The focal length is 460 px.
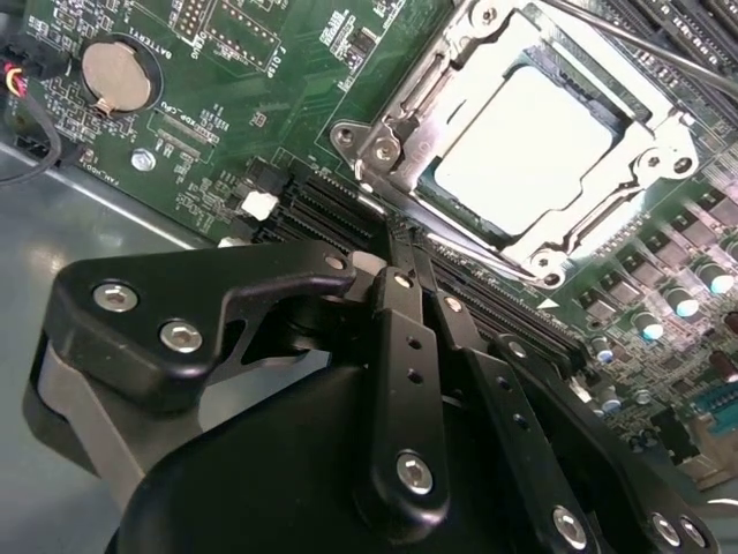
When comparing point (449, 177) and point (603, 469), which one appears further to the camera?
point (449, 177)

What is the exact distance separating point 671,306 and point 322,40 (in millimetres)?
155

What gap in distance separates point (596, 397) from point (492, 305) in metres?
0.075

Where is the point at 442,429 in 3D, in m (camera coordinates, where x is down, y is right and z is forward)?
(0.025, 0.012, 0.073)

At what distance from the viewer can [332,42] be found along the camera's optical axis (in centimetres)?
13.1

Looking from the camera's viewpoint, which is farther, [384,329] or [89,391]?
[384,329]

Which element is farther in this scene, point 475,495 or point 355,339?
point 355,339

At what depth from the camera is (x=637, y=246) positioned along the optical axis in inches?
6.44

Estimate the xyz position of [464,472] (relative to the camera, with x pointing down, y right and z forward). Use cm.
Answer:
(3.3, 1.6, 7.5)

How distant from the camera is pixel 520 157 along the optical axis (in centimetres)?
14.0

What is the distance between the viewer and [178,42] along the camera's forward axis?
133mm

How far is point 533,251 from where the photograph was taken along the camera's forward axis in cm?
16.0

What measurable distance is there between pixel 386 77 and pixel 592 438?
0.109 meters

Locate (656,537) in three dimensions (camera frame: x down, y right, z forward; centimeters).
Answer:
(4.3, 4.7, 7.4)

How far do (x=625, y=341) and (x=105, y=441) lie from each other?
19.1cm

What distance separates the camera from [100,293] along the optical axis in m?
0.069

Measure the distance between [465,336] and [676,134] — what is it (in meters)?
0.096

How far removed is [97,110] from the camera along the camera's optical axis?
0.138 meters

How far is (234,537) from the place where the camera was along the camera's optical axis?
5.2cm

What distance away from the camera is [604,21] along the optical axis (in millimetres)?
123

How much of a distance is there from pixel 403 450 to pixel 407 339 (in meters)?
0.031

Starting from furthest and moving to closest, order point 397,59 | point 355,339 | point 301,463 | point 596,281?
1. point 596,281
2. point 397,59
3. point 355,339
4. point 301,463

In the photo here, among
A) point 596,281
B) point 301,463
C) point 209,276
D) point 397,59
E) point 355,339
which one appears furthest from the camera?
point 596,281
